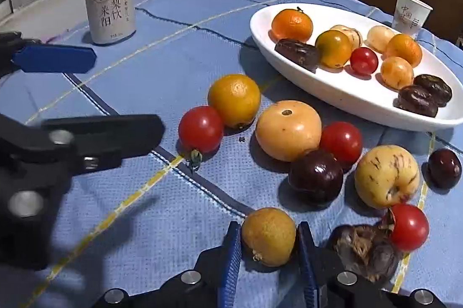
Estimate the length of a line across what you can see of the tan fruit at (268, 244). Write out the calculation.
Real size ≈ 2.7 cm
Endpoints: (268, 208), (268, 266)
Apparent size = 266 − 208 = 58 px
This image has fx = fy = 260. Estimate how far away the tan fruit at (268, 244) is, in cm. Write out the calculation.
Distance from the camera = focal length × real size / apparent size = 260 × 2.7 / 58 = 12.1 cm
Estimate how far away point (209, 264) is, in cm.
8.5
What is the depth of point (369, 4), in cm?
100.7
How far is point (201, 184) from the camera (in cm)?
14.9
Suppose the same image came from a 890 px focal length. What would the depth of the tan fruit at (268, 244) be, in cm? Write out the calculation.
Distance from the camera = focal length × real size / apparent size = 890 × 2.7 / 58 = 41.4 cm
